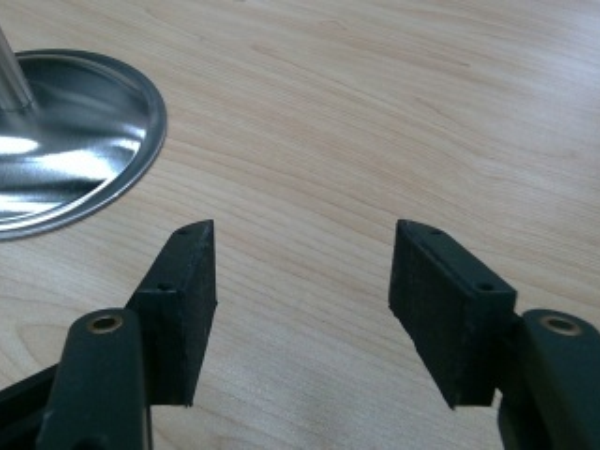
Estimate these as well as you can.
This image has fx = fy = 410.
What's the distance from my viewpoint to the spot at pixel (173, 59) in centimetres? 26.1 cm
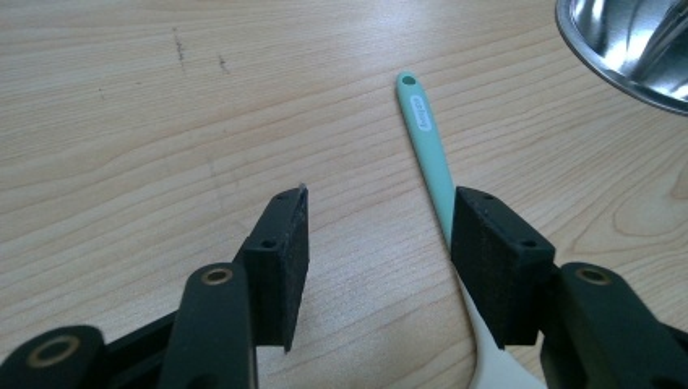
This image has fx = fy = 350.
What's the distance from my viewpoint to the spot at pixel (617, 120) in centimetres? 20.1 cm
